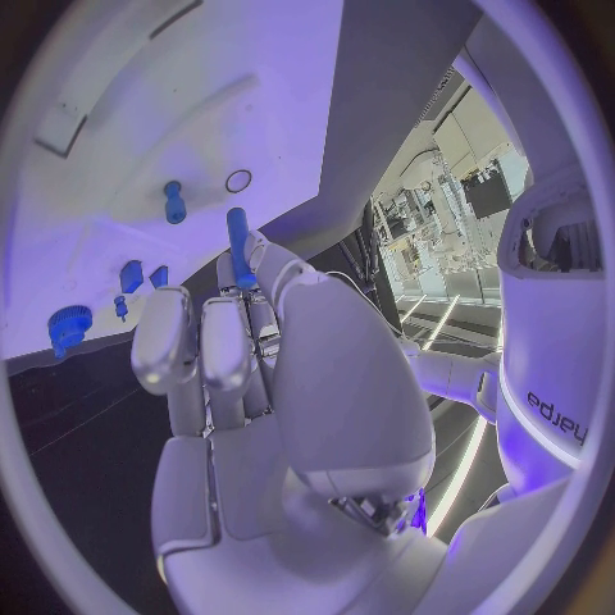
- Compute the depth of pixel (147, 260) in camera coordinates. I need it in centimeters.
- Estimated at 12.4 cm.
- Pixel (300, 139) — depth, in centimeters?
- I'd say 11.6 cm.
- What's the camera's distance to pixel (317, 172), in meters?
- Approximately 0.173 m.
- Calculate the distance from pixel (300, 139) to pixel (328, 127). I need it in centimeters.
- About 2.8 cm apart.
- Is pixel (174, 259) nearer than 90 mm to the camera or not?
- No.
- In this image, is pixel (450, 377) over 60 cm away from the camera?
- No.
